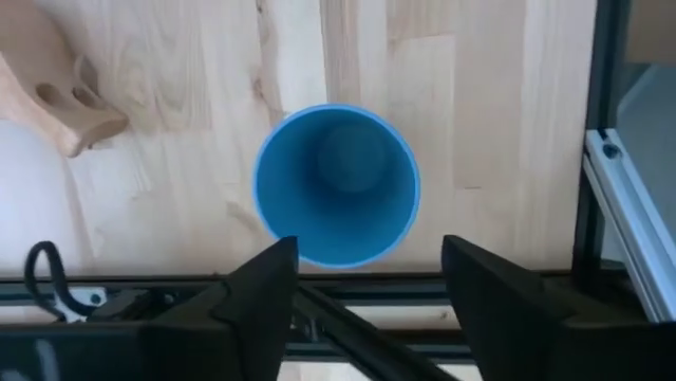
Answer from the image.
Along the camera's viewing axis, the small blue cup seen at x=336, y=184 is 265mm out.
The range from the camera to point x=606, y=133 is 233mm.
From the lens, point x=208, y=219 is about 284mm away.
Seen from the camera, point x=583, y=186 lies at a depth of 245mm.
